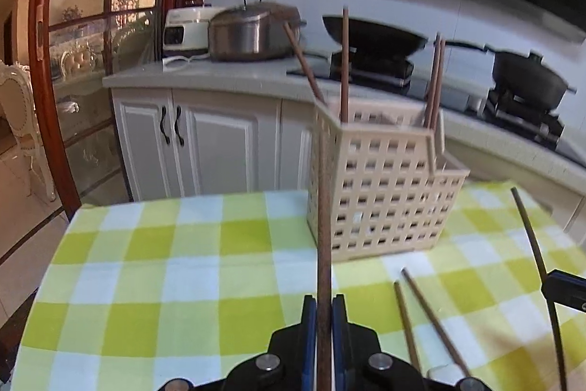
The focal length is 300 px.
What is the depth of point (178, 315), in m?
0.235
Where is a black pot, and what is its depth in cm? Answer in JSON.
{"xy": [526, 76], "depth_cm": 54.8}
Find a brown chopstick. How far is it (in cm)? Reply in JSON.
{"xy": [398, 290], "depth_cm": 28.6}
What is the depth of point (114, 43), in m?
0.855
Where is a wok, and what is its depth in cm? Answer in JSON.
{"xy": [369, 37], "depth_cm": 64.5}
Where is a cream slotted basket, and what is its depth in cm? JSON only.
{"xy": [396, 184], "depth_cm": 25.8}
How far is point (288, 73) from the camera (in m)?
0.647
